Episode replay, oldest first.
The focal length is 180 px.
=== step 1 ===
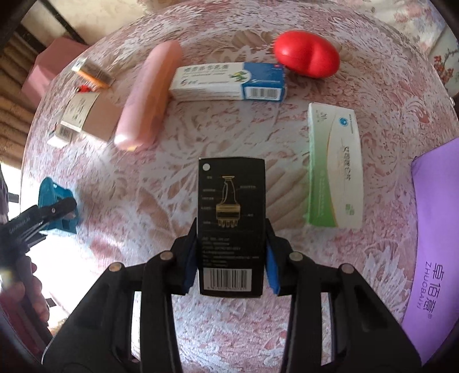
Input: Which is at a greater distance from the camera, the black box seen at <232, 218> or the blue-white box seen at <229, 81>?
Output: the blue-white box
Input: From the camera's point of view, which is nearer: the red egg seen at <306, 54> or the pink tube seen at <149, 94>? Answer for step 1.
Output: the red egg
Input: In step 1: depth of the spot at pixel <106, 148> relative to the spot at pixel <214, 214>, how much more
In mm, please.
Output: 90 mm
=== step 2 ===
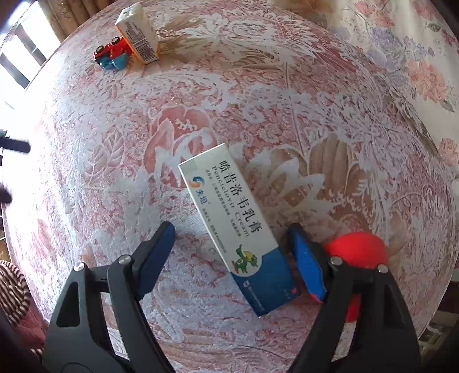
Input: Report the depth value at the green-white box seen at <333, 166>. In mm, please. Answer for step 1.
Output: 119 mm
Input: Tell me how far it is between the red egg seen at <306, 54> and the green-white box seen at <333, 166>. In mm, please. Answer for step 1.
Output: 107 mm
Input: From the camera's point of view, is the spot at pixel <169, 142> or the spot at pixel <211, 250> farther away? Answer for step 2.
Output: the spot at pixel <169, 142>
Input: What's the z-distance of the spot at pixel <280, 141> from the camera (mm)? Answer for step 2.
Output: 141 mm
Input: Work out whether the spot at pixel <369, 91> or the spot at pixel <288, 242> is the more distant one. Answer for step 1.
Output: the spot at pixel <369, 91>
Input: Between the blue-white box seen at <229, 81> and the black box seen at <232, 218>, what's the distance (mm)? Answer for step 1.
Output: 118 mm
